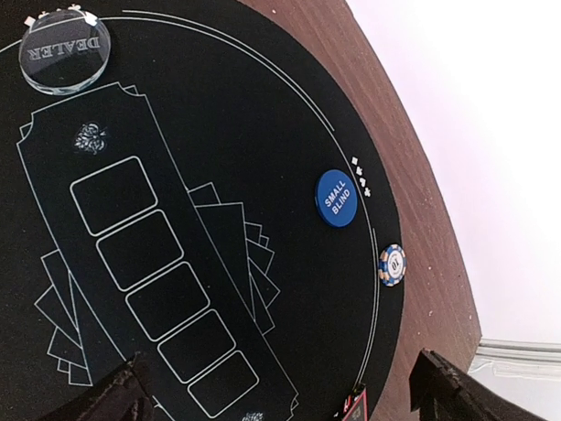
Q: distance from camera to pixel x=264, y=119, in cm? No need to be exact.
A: 23 cm.
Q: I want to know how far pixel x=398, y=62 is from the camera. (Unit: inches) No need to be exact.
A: 13 in.
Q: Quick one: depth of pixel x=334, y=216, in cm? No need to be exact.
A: 26 cm.
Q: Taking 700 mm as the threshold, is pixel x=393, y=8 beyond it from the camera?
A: No.
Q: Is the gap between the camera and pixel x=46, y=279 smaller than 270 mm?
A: Yes.
